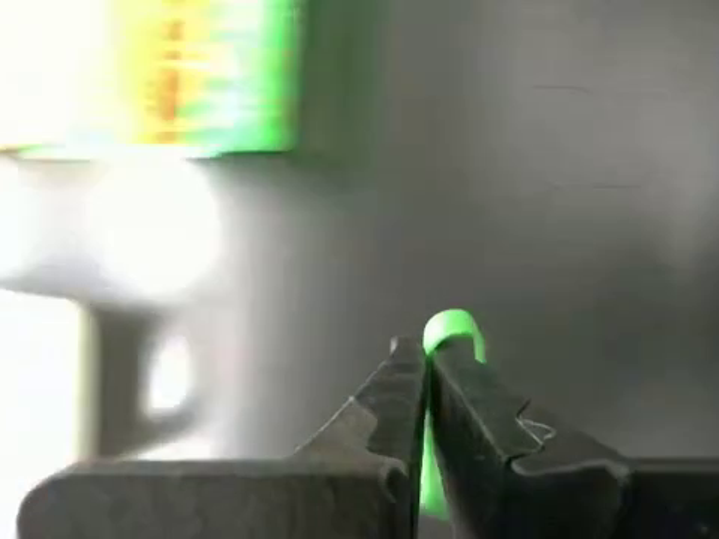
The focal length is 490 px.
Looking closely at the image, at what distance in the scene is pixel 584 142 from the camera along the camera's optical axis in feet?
0.578

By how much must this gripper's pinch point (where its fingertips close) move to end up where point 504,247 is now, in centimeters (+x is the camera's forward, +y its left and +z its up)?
(8.2, -4.2, 2.9)

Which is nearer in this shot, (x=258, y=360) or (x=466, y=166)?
(x=466, y=166)

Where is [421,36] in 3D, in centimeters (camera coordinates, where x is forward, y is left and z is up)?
(20.6, -2.7, 9.9)

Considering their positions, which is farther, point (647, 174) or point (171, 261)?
point (171, 261)

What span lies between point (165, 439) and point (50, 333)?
0.114 metres

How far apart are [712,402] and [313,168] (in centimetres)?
18.5

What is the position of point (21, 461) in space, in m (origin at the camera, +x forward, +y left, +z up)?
(0.303, 0.207, -0.118)

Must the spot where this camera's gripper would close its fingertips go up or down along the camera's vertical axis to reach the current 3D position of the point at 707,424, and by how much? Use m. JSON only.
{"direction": "down", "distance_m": 0.033}

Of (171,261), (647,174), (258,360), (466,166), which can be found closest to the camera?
(647,174)

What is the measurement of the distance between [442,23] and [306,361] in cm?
16.3

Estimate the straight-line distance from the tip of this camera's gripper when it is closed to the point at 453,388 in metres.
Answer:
0.029

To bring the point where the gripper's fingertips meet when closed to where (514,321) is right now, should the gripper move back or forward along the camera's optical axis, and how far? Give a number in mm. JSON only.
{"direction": "forward", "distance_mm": 80}

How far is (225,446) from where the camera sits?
25.9 cm

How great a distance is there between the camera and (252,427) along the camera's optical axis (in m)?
0.250

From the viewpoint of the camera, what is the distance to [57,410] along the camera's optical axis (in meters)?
0.321

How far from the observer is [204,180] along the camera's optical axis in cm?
26.4

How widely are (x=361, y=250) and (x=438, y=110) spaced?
0.226 ft

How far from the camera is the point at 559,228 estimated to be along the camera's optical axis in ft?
0.593

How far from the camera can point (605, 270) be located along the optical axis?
173 mm

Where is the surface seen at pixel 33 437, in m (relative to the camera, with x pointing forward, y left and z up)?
(0.309, 0.203, -0.105)

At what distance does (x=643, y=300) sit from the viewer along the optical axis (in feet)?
0.551

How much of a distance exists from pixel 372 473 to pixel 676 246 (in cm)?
17.0

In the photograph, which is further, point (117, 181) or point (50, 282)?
point (50, 282)

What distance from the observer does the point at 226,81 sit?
20.9 centimetres

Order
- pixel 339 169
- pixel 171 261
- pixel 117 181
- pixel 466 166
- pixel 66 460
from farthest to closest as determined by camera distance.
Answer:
pixel 66 460 > pixel 117 181 > pixel 171 261 > pixel 339 169 > pixel 466 166

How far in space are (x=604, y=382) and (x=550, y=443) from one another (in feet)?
0.435
